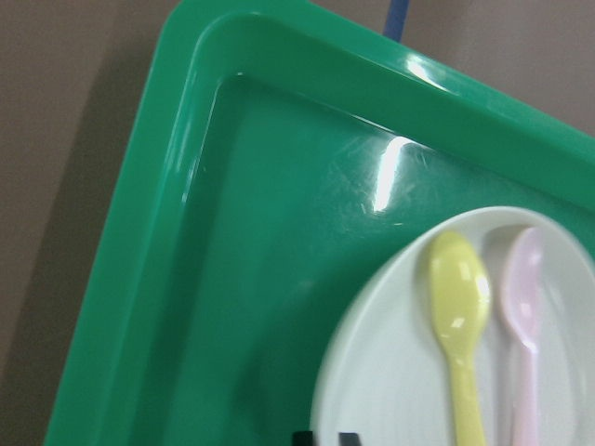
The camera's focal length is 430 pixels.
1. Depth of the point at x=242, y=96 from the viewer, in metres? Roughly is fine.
0.18
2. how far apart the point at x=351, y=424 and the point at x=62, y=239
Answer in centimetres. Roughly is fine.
13
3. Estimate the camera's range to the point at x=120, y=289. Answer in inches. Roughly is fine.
5
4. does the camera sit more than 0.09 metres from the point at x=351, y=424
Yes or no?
yes
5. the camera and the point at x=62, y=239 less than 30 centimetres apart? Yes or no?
yes
